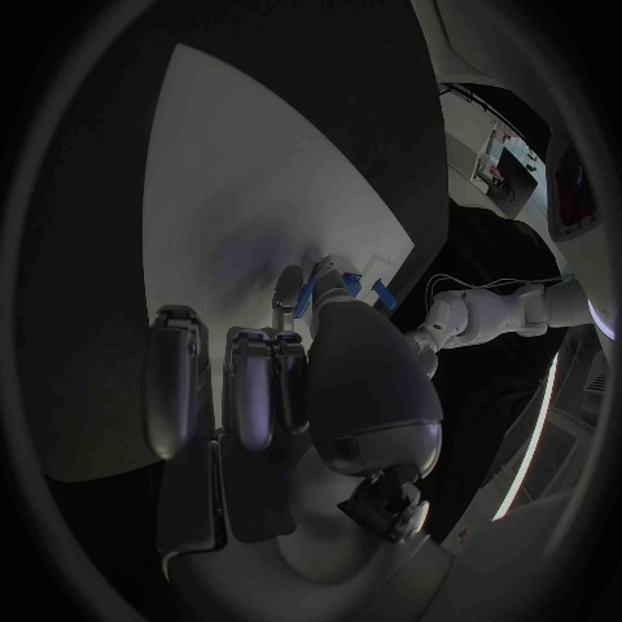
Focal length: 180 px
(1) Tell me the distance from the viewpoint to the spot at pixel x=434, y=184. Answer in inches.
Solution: 8.6 inches.
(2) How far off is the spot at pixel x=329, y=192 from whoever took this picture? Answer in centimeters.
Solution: The spot at pixel x=329, y=192 sits about 12.3 centimeters away.
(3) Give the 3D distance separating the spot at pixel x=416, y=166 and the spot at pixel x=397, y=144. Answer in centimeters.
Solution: About 6.2 centimeters.
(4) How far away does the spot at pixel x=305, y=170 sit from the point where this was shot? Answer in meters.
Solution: 0.101 meters, roughly.
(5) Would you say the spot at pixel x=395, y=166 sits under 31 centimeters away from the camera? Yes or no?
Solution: Yes
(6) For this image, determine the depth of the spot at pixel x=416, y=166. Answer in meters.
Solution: 0.164 meters or so.
